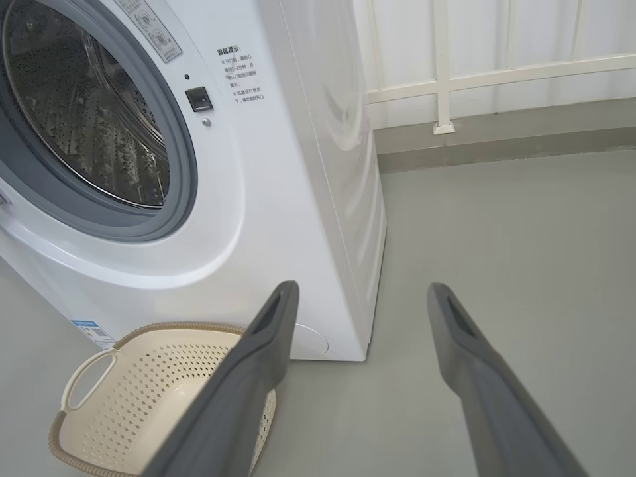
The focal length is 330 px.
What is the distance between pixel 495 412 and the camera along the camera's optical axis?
0.061 metres

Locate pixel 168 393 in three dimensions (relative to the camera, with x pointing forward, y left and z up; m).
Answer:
(0.617, 0.267, -0.279)

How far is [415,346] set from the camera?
545mm

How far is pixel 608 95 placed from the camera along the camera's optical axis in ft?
3.159

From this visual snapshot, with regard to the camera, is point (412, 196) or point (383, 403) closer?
point (383, 403)

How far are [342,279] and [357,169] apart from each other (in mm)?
200

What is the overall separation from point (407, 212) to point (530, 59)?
0.619 meters

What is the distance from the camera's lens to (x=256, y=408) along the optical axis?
7.4 cm

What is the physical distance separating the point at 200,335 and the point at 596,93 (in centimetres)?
134.3

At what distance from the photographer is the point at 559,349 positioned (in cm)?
46.5

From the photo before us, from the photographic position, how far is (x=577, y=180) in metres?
0.789

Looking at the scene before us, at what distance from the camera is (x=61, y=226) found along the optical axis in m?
0.511

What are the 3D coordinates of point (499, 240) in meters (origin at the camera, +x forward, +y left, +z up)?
(0.692, -0.402, -0.005)

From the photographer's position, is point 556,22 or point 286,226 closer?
point 286,226

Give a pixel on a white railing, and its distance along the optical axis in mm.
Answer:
(565, 67), 877 mm

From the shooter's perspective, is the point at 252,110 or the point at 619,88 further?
the point at 619,88

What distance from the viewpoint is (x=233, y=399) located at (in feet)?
0.223

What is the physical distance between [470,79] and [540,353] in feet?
2.769
